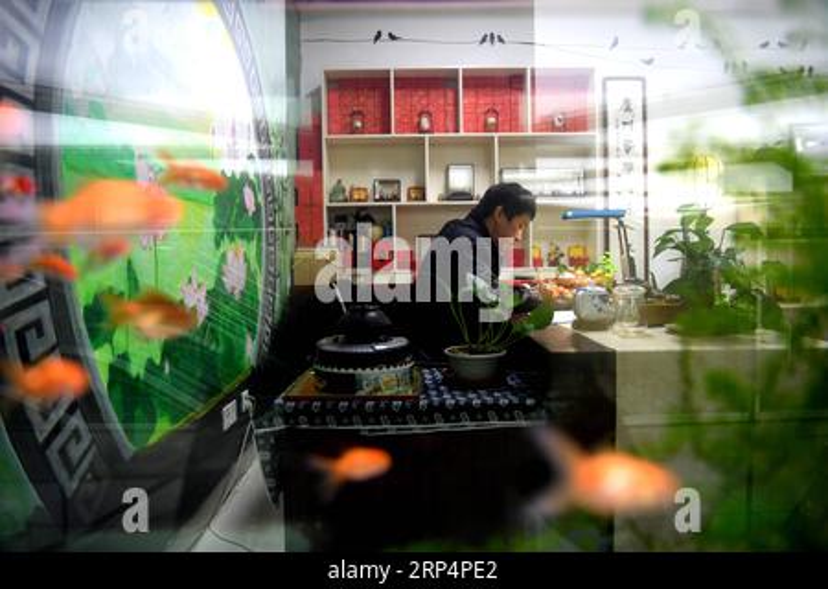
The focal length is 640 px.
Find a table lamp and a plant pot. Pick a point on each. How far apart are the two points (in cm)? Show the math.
Table lamp: pixel (621, 236), depth ≈ 273.3 cm
Plant pot: pixel (473, 363), depth ≈ 247.6 cm
Difference in the image plane ≈ 83.4 cm
Depth difference = 273.3 − 247.6 = 25.7 cm
Straight-line distance = √(difference in the image plane² + depth difference²) = √(83.4² + 25.7²) = 87.3 cm
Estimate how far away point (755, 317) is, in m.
1.862
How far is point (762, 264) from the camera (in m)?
1.857
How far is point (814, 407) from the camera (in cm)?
184.0
